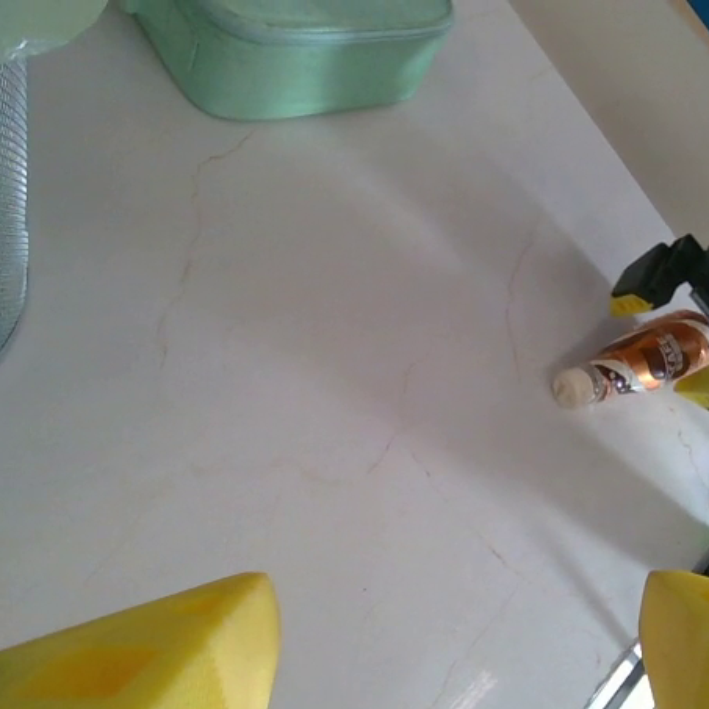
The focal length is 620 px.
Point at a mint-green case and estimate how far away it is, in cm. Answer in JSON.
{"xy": [248, 58], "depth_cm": 41.5}
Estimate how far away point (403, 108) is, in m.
0.564
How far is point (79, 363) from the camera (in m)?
0.350
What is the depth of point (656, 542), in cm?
50.8
